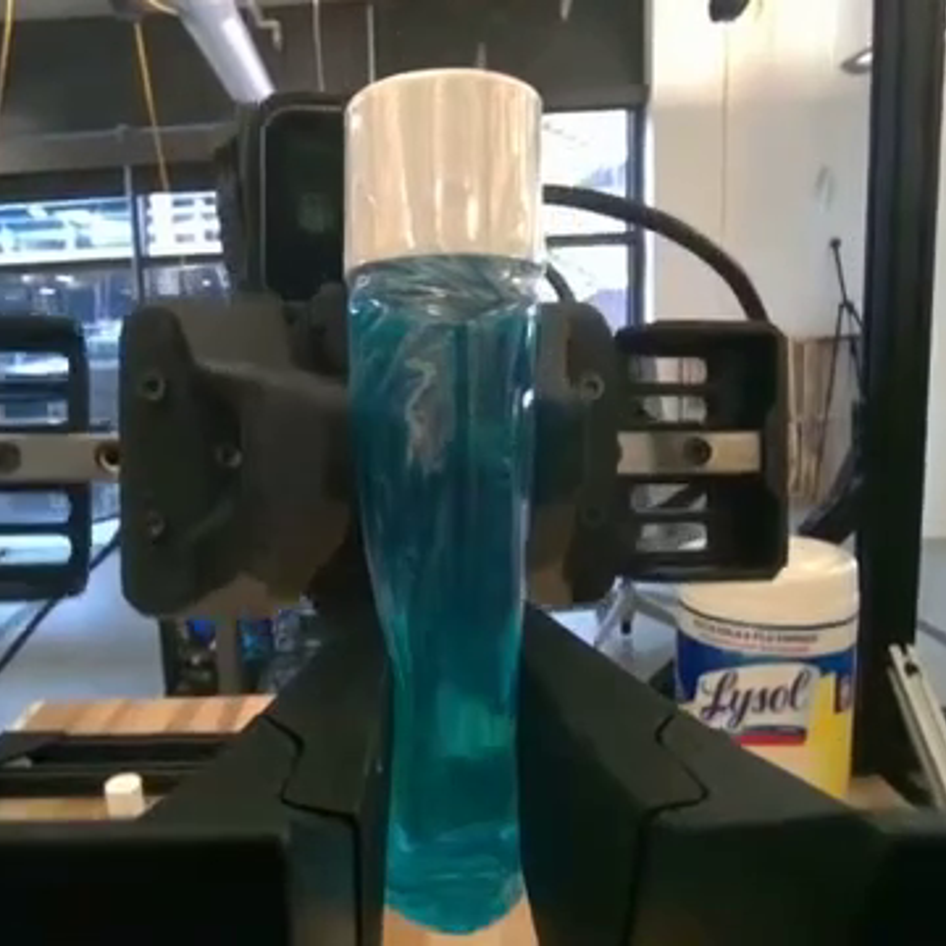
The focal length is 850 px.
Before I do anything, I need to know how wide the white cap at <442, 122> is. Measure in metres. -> 0.021 m
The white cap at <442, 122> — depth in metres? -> 0.090 m
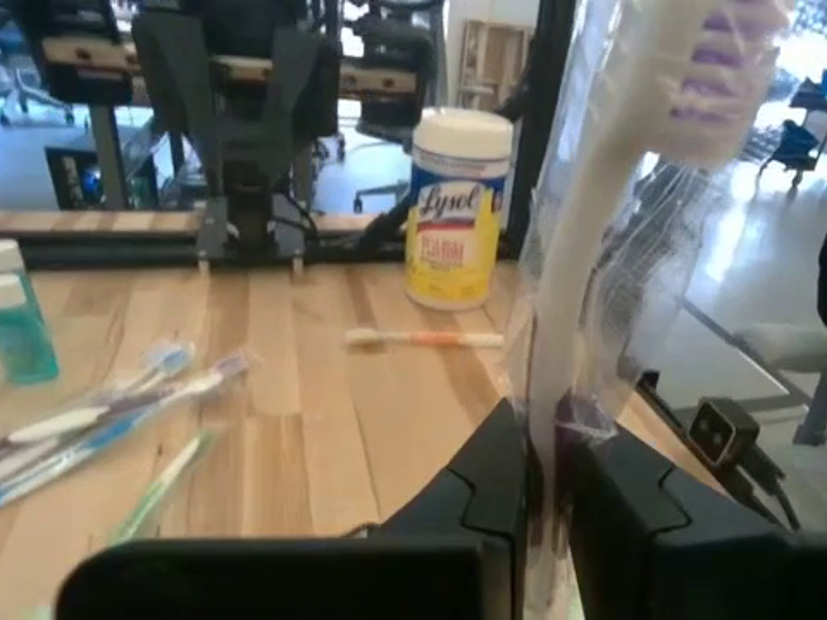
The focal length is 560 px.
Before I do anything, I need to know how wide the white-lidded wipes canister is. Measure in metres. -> 0.092 m
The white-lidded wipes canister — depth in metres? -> 0.564 m
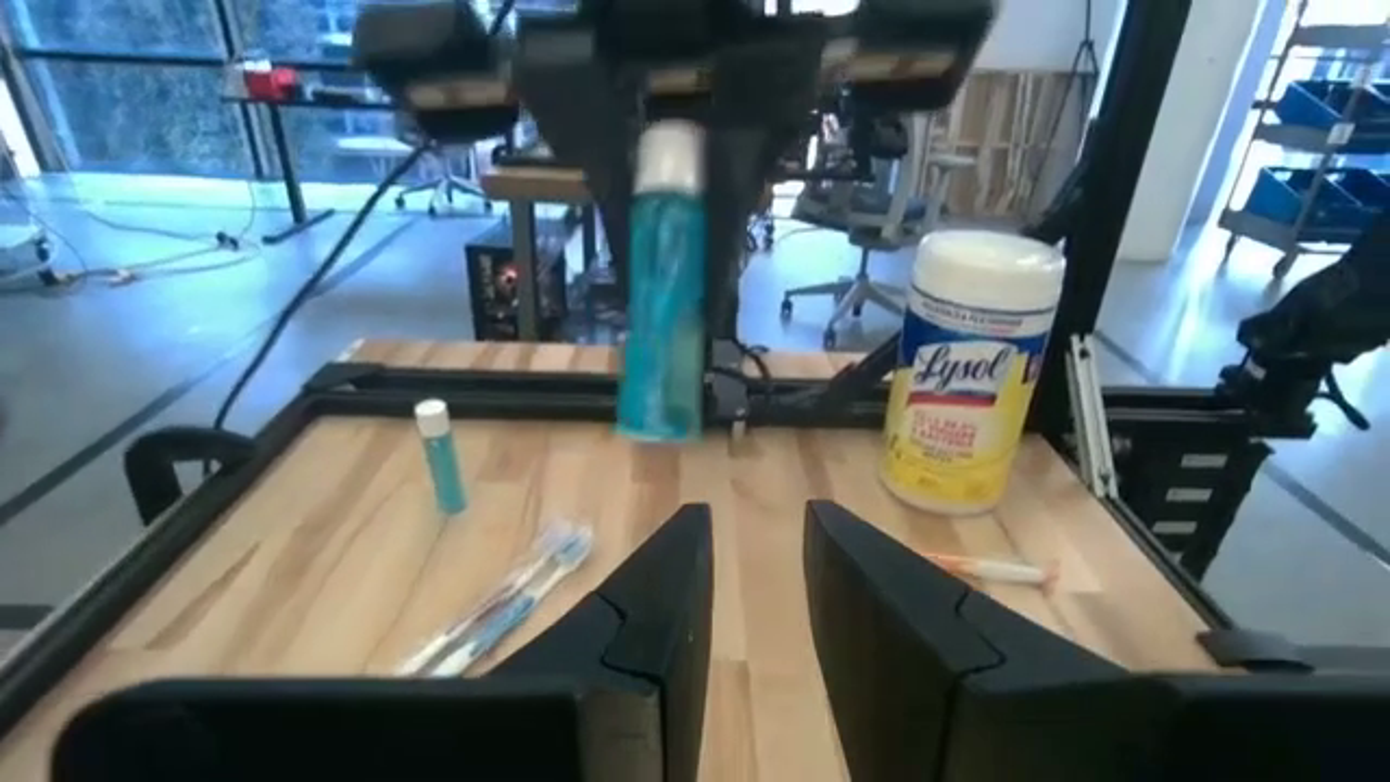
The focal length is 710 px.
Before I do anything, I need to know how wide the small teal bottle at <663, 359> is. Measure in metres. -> 0.020 m
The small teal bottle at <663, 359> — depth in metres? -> 0.196 m
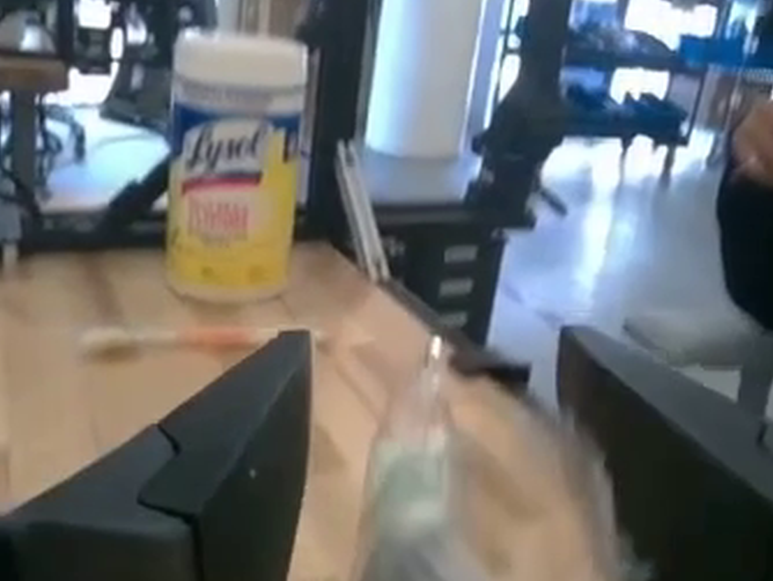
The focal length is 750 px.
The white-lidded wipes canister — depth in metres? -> 0.567 m
